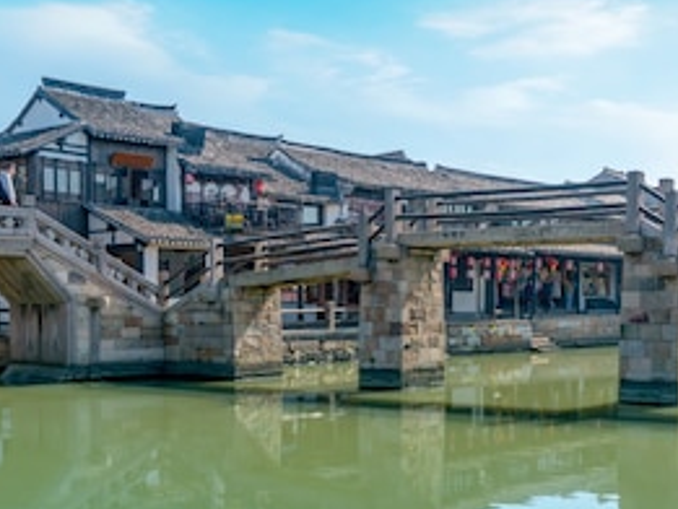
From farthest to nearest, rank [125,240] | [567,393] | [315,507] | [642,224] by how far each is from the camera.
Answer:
[125,240] > [567,393] > [642,224] > [315,507]

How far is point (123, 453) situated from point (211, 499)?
2.98 m

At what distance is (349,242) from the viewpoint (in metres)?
18.9

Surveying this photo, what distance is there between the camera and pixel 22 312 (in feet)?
68.0

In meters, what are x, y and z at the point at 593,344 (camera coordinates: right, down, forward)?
(8.04, 2.84, 32.44)

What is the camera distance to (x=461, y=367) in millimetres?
24328

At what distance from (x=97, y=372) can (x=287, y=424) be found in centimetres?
641

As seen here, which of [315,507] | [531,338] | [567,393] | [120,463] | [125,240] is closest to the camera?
[315,507]

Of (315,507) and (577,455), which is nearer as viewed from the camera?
(315,507)

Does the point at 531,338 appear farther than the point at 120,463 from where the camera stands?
Yes

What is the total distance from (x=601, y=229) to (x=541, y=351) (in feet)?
47.7

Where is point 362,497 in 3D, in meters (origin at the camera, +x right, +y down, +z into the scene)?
(0.22, 2.36, 9.86)

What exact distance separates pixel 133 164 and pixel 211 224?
262 cm

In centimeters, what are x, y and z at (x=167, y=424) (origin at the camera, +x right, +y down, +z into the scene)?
(-247, 245, 1456)

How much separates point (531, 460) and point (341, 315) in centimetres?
1583

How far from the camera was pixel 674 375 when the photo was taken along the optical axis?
50.6 feet

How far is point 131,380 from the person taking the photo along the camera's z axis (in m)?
20.0

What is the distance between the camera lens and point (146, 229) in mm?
24894

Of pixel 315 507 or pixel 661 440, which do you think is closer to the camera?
pixel 315 507

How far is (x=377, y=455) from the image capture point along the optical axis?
12.2 meters

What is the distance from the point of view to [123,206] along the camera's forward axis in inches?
1045

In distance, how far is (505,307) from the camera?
109 ft

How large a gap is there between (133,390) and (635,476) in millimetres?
10290
